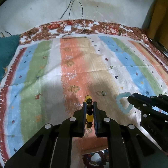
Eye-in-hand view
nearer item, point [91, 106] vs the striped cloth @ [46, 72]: point [91, 106]
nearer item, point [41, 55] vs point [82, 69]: point [82, 69]
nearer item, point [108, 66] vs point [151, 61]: point [108, 66]
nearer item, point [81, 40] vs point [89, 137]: point [89, 137]
